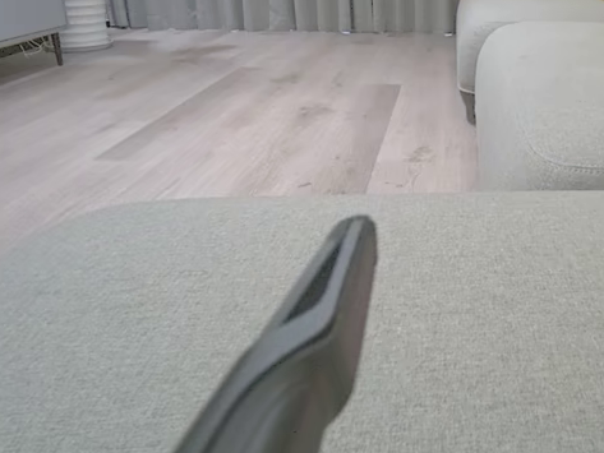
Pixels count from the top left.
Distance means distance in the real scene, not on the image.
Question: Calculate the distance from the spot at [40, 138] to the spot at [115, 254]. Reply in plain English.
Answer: roughly 1.685 metres

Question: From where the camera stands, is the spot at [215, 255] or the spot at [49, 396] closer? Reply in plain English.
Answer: I'd say the spot at [49, 396].

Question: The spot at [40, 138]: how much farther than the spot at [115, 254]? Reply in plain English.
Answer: Around 1.554 metres deeper.

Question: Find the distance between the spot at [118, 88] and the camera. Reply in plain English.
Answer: That's 2.546 metres.

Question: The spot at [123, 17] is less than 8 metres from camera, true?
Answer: Yes

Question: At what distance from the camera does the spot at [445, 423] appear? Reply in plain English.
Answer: I'd say 0.254 metres.

